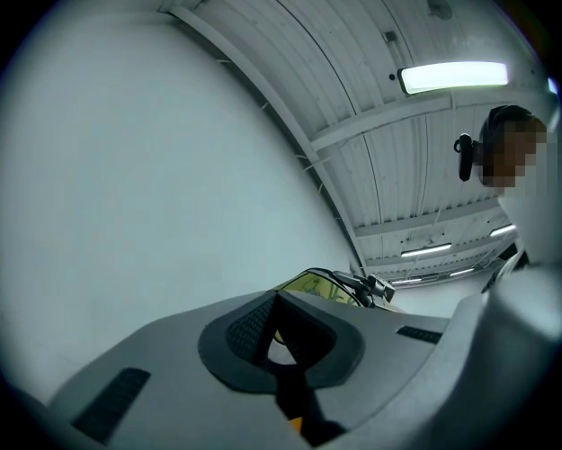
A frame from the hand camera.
How far away does the point at [380, 148] sit from the point where this was shot in centimetres? Just the number. -> 105.1
Of the point at [270, 102] and the point at [373, 286], which lies nearer to the camera? -> point at [373, 286]
What's the distance to the point at [234, 268] from the camera position in centimetres? Just the number. -> 51.3
The point at [319, 217] and the point at [371, 290]: which of them is farther from the lens? -> point at [319, 217]
